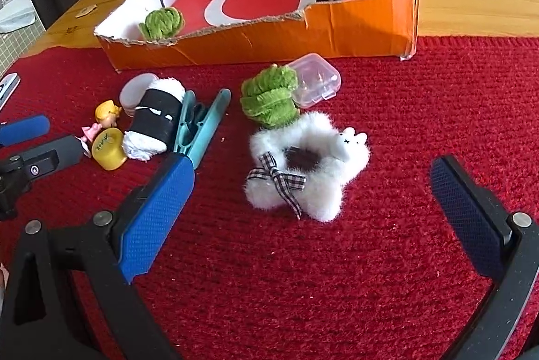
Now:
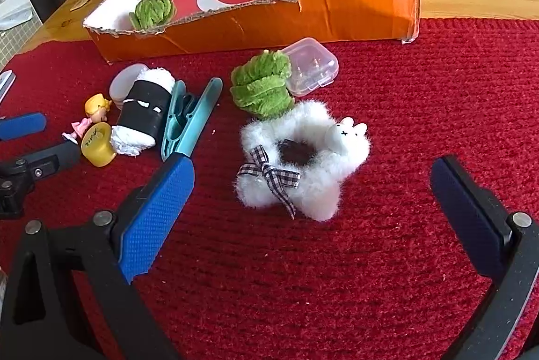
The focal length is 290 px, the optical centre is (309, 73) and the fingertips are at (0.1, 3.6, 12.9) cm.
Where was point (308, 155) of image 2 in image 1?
[313, 161]
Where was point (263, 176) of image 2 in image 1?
[271, 179]
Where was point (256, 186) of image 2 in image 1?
[265, 189]
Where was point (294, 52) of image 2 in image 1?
[299, 66]
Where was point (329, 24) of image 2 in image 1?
[333, 41]
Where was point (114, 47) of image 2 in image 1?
[124, 56]
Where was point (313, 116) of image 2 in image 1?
[317, 126]
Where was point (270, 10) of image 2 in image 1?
[278, 27]
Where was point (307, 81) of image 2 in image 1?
[311, 94]
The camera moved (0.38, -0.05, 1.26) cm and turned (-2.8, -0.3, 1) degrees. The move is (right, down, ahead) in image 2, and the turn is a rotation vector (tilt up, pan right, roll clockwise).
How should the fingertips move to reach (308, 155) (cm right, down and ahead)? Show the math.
Same point in image 1: (313, 161)
Lens distortion: small
With the camera's turn undone = (313, 161) rotated by (2.8, 0.3, -1) degrees = (316, 146)
Parallax in y = 146 - 155 = -9 px, too small to triangulate
Depth by eye ≈ 12.8 cm
Right of the camera = (x - centre x) * depth / focal length = (308 - 309) * 12.8 / 290 = 0.0 cm
Down from the camera = (y - centre y) * depth / focal length = (155 - 73) * 12.8 / 290 = 3.6 cm
From the fingertips = (right, down, depth) - fingertips = (0.0, 3.6, 12.8) - (0.1, 3.6, 12.9) = (-0.1, 0.0, -0.1) cm
Between the fingers? yes
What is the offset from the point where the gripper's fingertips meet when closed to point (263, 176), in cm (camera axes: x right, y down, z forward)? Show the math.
Same point in image 1: (271, 179)
Lens distortion: small
With the camera's turn undone = (271, 179) rotated by (2.8, 0.3, -1) degrees = (275, 164)
Parallax in x = 275 - 263 = 12 px
Pixels from centre = 275 - 309 = -34 px
Depth = (focal length * move right - pixels from centre * move ahead) / parallax = (290 * 0.38 - (-34) * 1.26) / 12 = (110.2 - (-42.84)) / 12 = 153.04 / 12 = 12.8 cm
Right of the camera ≈ -2.2 cm
Down from the camera ≈ 4.8 cm
From the fingertips = (right, down, depth) - fingertips = (-2.2, 4.8, 12.8) - (0.1, 3.6, 12.9) = (-2.3, 1.2, -0.1) cm
Between the fingers? maybe
